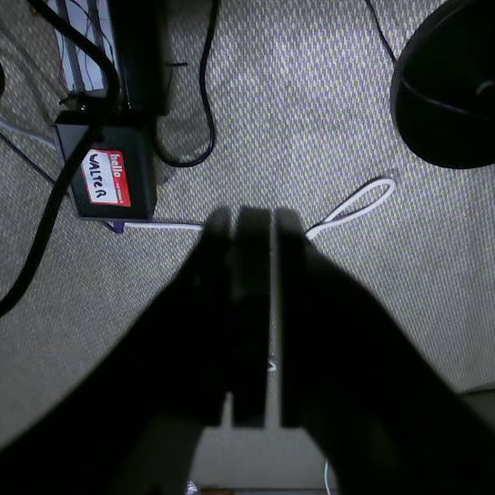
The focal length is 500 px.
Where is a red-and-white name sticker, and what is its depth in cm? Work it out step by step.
Location: (106, 178)
Edges: (101, 149), (109, 205)
Span in pixels = √((109 − 101)² + (205 − 149)²) = 57 px
Physical span ≈ 7.0 cm
Distance from the camera = focal length × physical span ÷ span in pixels = 500 × 7.0 ÷ 57 = 61.4 cm
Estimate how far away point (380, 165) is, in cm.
68.2
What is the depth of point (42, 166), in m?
0.668
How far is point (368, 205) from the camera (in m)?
0.728
